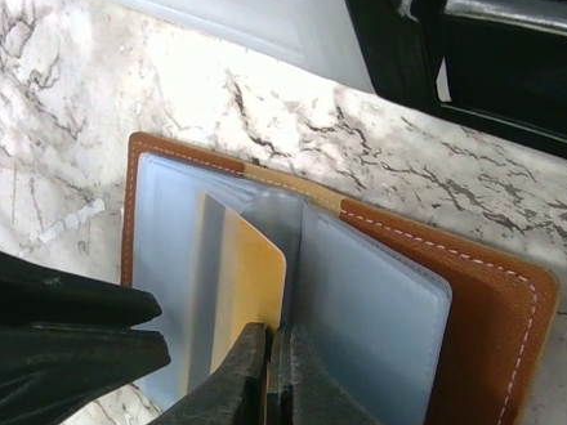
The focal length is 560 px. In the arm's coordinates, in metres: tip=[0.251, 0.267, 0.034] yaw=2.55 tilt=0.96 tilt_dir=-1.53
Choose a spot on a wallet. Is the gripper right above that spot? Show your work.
Wallet: at (420, 309)
Spot straight below the gripper: (326, 317)
Error right in the image ≈ 0.040 m
Error up in the image ≈ 0.012 m
Image right, in the arm's axes = (cos(yaw), sin(yaw)) = (cos(2.55), sin(2.55)) = (-0.830, 0.558)
Image up, in the arm's axes = (-sin(yaw), cos(yaw)) = (-0.558, -0.830)
Move = error right * image right + error up * image up = 0.040 * (-0.830, 0.558) + 0.012 * (-0.558, -0.830) = (-0.040, 0.012) m
Target = tip + move = (0.251, 0.267) + (-0.040, 0.012) = (0.211, 0.279) m
Distance to move = sqrt((-0.040)^2 + 0.012^2) = 0.042 m
Lined up (within 0.02 m)? 0.042 >= 0.02, so no
